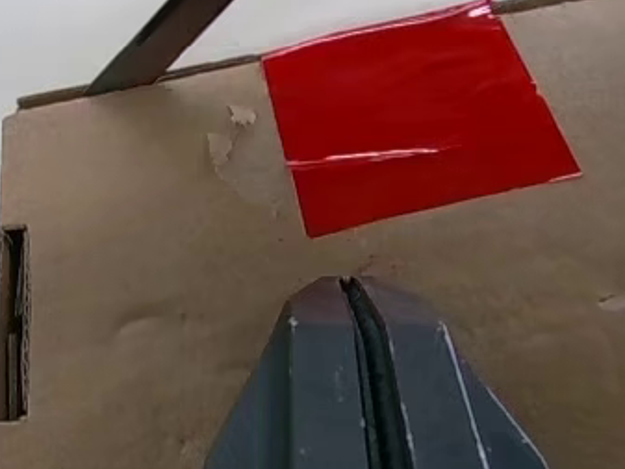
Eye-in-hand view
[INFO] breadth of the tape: 4.4 centimeters
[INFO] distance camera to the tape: 12.2 centimeters
